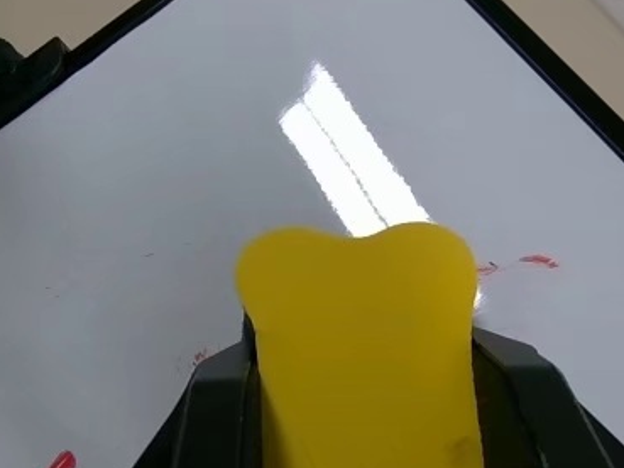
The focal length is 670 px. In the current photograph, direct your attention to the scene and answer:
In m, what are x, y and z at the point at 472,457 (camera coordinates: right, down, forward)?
(0.020, 0.027, 0.080)

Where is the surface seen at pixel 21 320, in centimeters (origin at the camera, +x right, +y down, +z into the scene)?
(-6.5, 1.9, 14.6)

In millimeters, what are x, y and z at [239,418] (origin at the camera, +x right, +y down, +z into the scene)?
(-8, 21, 74)

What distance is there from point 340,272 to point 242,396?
22mm

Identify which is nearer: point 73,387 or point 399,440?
point 399,440

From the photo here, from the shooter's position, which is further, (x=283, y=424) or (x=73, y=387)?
(x=73, y=387)

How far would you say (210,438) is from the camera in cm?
7.1

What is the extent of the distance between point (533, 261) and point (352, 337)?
5.7 cm

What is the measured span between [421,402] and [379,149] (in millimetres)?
71

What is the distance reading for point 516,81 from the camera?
140mm

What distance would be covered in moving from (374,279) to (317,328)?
0.01 m

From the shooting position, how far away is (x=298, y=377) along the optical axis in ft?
0.28

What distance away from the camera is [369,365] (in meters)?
0.08

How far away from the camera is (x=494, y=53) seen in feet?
0.47

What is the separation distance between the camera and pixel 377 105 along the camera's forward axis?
143 millimetres

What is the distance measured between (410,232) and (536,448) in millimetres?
34

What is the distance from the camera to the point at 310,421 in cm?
8.1

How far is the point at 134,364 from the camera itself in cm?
14.1

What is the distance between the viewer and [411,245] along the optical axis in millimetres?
91

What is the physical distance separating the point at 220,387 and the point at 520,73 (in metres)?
0.10
